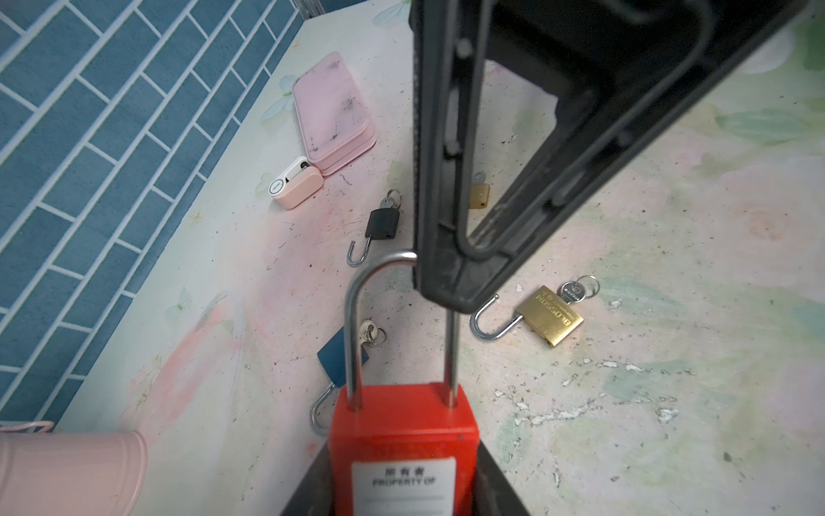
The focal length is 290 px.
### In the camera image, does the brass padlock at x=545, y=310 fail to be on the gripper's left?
yes

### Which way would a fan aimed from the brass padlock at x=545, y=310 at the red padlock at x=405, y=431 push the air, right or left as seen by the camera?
left

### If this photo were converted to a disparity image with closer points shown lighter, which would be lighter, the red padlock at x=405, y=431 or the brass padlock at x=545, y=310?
the red padlock

